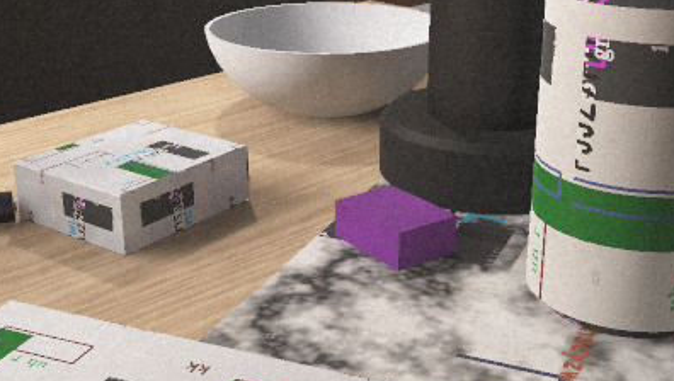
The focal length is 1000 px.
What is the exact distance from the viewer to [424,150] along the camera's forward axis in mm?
468

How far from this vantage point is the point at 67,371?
10.72 inches

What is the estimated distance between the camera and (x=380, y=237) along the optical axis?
1.375 feet

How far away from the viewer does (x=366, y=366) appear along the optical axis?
34.4 cm

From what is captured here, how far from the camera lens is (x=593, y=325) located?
36.1cm

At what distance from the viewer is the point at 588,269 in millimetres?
354

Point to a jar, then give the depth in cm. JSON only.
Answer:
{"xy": [647, 121], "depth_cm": 32.7}

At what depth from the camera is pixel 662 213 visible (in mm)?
337

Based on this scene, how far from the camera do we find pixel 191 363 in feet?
0.907

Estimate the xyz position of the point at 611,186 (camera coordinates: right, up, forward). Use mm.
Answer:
(93, 2, 339)
